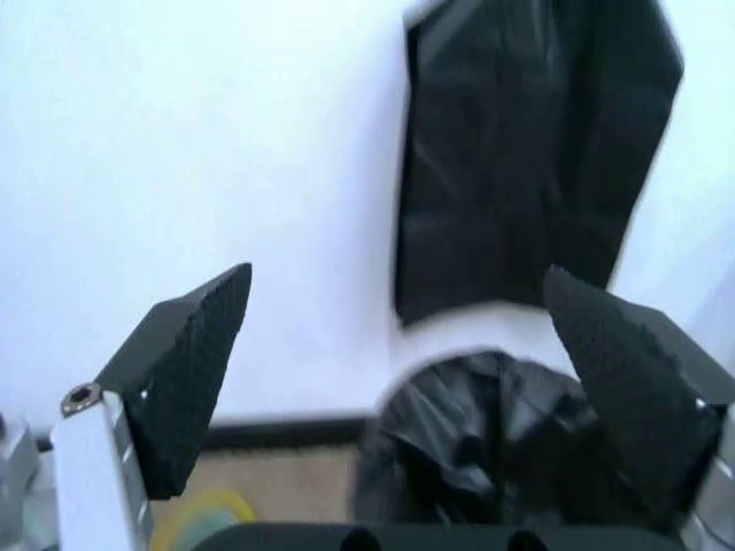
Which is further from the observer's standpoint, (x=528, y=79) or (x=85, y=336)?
(x=85, y=336)

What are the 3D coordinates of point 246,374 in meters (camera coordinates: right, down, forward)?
(-0.176, 0.109, 0.554)

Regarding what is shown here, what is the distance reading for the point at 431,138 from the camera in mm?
406

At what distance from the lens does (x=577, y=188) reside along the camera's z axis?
47.1 centimetres

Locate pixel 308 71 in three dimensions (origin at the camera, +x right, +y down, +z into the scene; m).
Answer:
(-0.061, -0.168, 0.406)

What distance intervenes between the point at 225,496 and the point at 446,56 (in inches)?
19.13

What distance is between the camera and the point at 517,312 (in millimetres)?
593

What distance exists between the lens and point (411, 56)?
0.373 metres

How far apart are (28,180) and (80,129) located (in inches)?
3.11

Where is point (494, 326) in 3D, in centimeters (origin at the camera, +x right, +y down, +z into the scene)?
(21.0, 6.0, 59.9)

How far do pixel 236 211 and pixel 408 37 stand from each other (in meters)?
0.249

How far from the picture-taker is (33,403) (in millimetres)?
520

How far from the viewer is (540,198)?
470mm

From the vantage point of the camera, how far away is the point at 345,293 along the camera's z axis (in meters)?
0.525

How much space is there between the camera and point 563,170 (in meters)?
0.457

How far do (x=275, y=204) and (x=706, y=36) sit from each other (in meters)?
0.560

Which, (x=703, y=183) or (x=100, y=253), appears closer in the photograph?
(x=100, y=253)

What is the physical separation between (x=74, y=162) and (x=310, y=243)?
0.269 meters

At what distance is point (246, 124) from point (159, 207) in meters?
0.131

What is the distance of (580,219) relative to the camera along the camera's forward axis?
0.490 m
